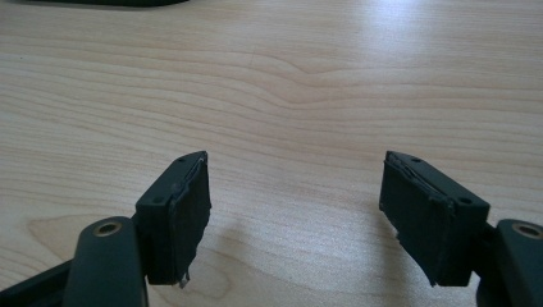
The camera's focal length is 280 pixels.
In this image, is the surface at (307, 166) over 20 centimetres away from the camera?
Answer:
No
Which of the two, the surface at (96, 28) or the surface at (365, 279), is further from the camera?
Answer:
surface at (96, 28)
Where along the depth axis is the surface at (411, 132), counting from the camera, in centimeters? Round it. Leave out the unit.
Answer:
13
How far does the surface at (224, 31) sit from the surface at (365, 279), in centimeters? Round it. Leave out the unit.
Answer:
18
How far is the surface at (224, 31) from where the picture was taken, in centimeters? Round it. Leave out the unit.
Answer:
20
